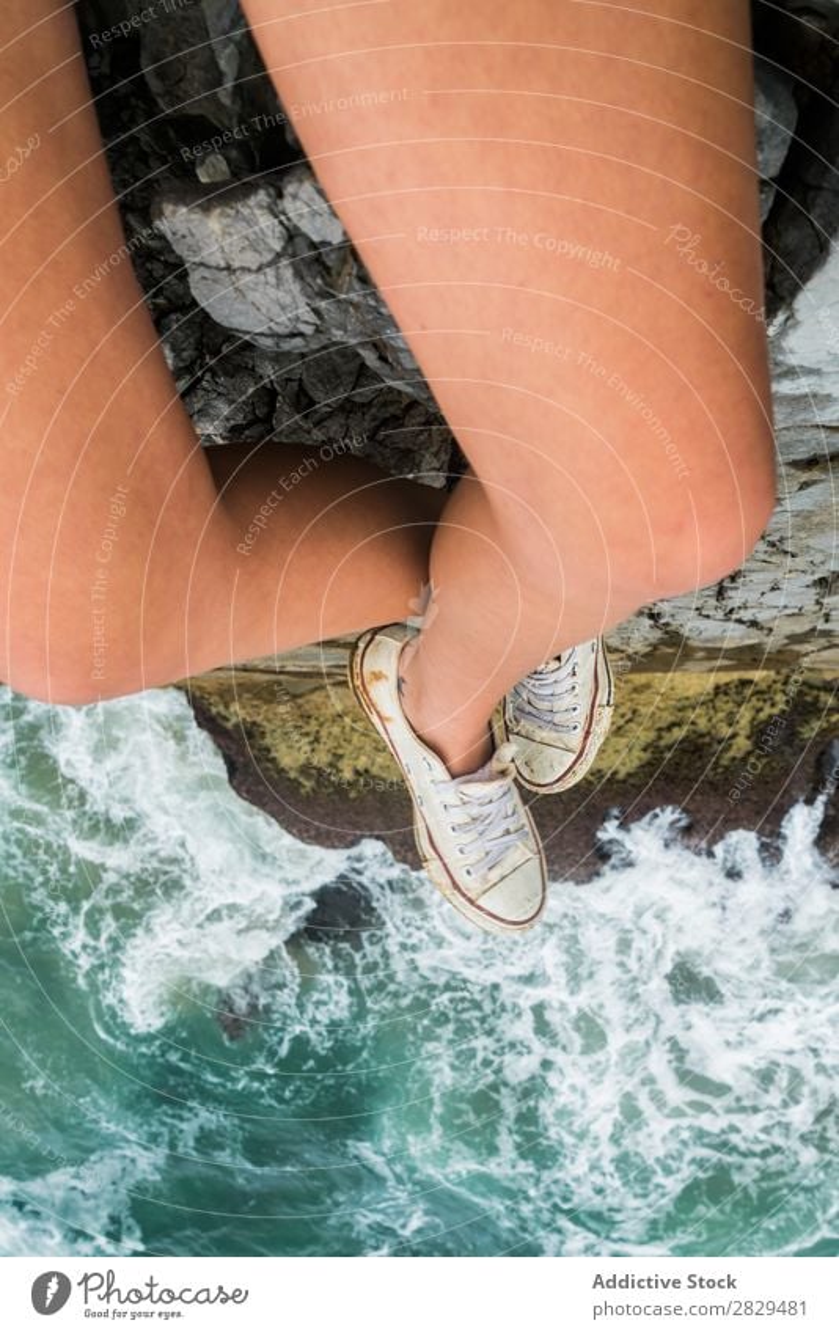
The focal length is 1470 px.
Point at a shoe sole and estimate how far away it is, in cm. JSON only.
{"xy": [421, 825], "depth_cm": 106.1}
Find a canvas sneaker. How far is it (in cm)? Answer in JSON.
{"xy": [454, 808], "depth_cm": 102.8}
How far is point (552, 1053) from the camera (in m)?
1.45
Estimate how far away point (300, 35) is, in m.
0.63
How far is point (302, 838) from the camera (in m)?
1.43
